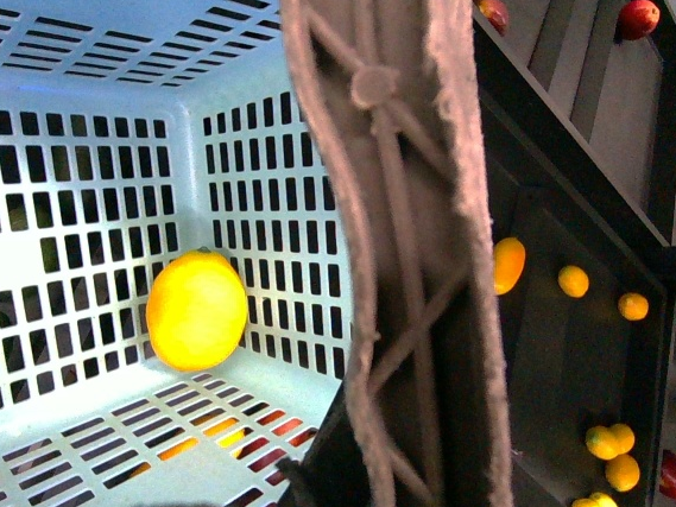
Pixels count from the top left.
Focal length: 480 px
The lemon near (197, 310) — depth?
Approximately 11.7 in.

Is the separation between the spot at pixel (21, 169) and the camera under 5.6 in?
No.

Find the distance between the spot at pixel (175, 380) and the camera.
Approximately 12.7 in.

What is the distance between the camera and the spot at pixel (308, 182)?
Approximately 10.9 in.

